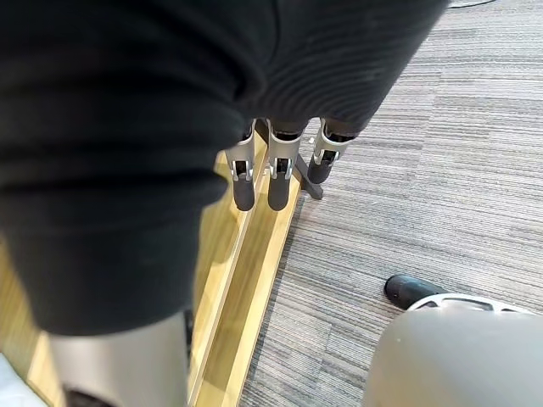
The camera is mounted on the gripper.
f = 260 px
pixel (x=532, y=237) depth: 421 mm
pixel (x=344, y=203) depth: 564 mm
the grey carpet at pixel (x=407, y=170) depth from viewpoint: 526 mm
